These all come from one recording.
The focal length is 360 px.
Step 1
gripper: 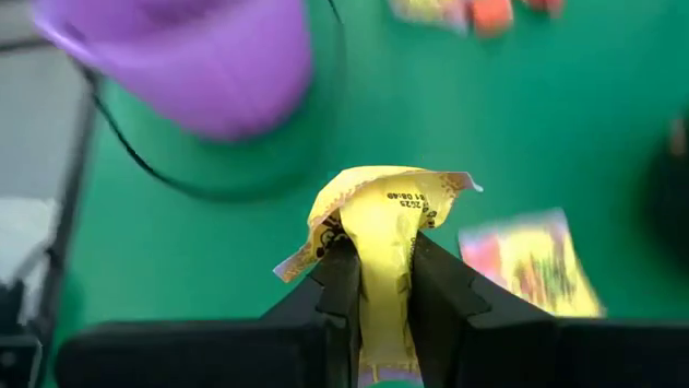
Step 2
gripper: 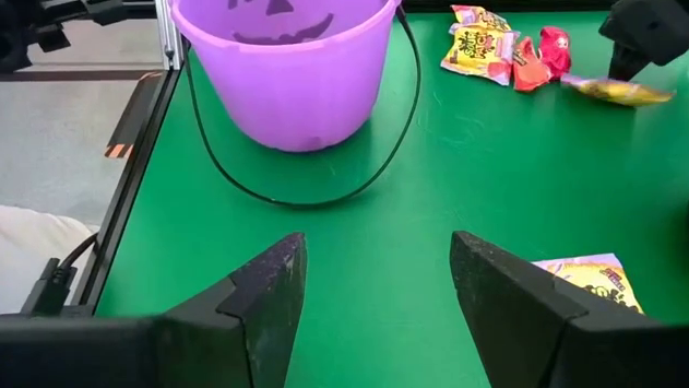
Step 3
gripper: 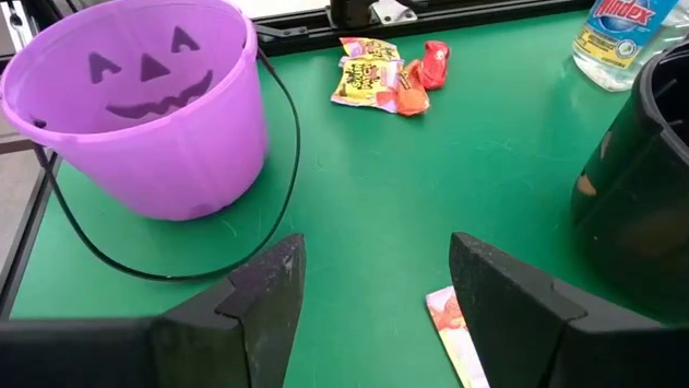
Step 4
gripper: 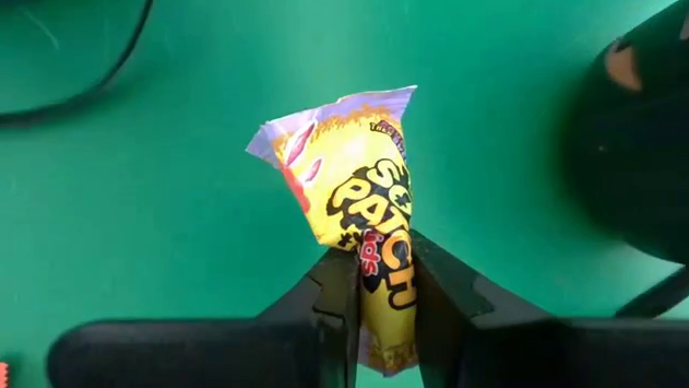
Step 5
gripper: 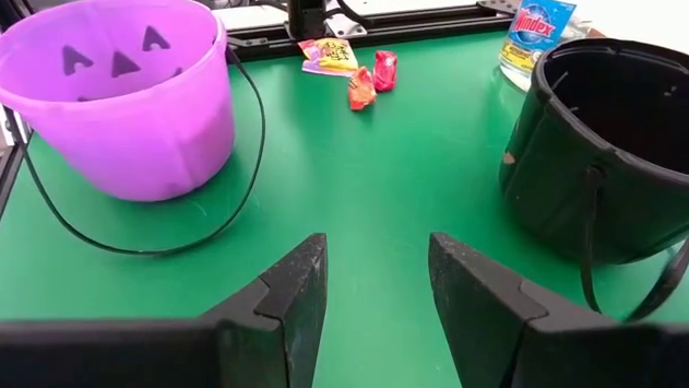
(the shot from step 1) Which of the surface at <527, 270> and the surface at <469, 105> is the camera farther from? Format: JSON {"result": "surface at <469, 105>"}
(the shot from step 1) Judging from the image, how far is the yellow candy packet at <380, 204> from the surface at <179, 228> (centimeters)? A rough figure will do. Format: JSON {"result_cm": 25}
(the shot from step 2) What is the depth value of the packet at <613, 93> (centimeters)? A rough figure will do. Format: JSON {"result_cm": 36}
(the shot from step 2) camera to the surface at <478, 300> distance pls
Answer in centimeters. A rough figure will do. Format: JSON {"result_cm": 9}
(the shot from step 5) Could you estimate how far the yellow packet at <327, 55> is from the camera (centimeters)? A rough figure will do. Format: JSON {"result_cm": 50}
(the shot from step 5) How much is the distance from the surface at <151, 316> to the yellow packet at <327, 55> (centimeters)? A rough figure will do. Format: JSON {"result_cm": 39}
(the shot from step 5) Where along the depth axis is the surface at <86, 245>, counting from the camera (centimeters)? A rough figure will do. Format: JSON {"result_cm": 31}
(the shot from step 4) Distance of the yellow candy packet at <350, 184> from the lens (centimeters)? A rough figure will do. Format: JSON {"result_cm": 9}
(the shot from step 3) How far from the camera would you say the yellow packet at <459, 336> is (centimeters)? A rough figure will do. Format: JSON {"result_cm": 26}
